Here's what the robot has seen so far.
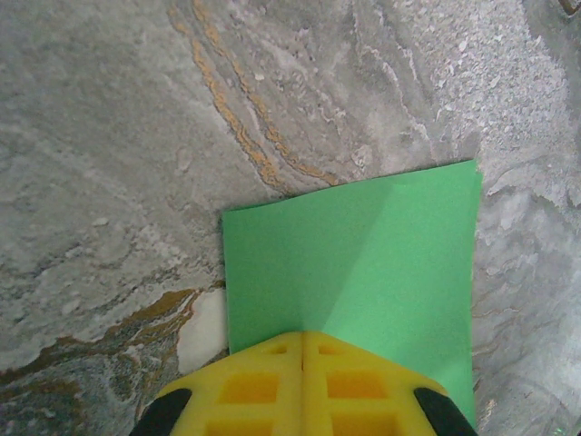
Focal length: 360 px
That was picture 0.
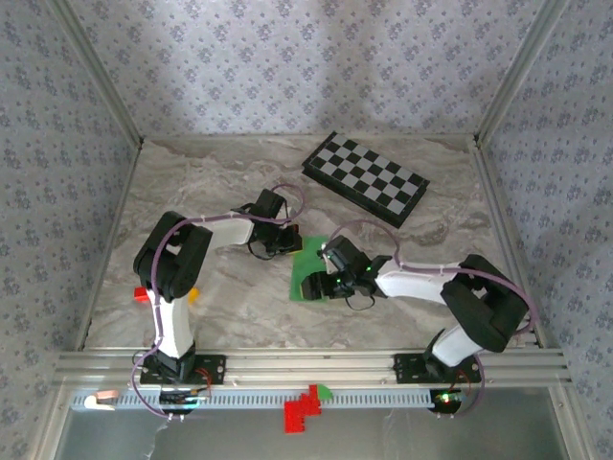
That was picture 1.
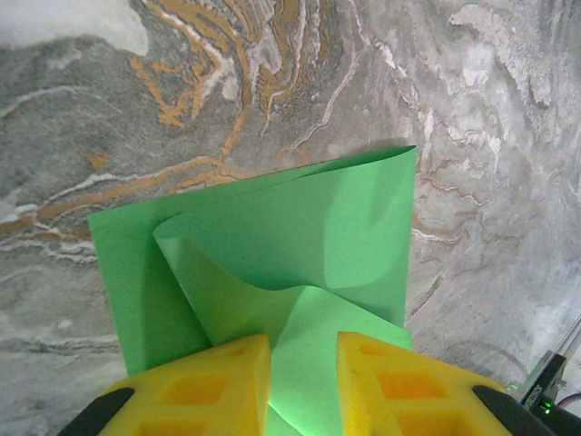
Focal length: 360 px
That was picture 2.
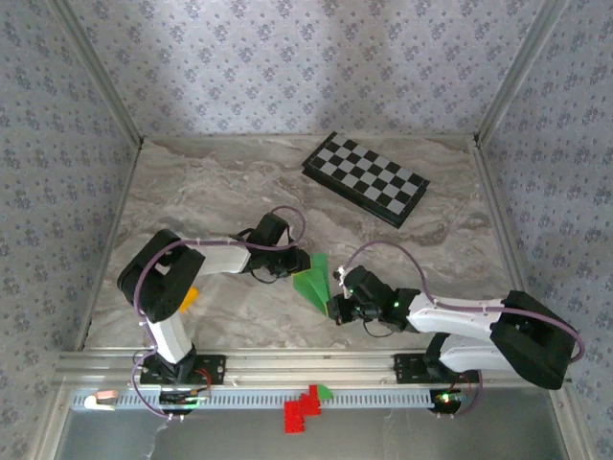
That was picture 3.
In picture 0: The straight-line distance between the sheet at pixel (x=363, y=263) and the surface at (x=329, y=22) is 6.2 centimetres.
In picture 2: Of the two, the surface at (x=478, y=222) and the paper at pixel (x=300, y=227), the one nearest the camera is the paper at pixel (x=300, y=227).
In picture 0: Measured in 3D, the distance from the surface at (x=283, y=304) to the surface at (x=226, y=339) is 1.6 centimetres.
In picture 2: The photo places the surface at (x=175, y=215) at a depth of 6.8 centimetres.
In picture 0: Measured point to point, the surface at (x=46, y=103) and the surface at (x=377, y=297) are 9.3 centimetres apart.
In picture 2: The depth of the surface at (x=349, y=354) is 7.6 centimetres.
